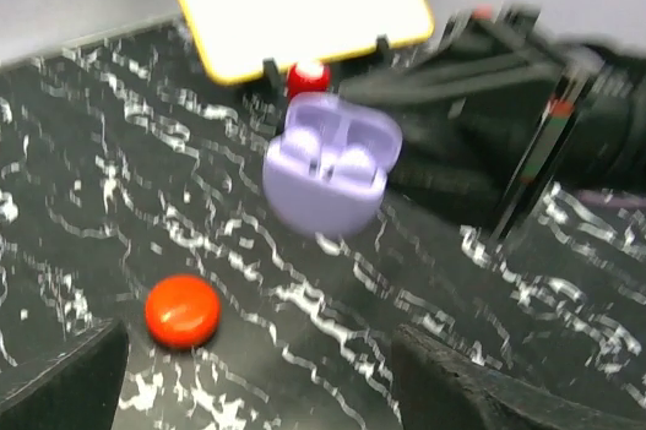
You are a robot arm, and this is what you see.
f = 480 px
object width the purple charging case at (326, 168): 4.8 cm
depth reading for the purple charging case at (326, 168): 18.3 cm
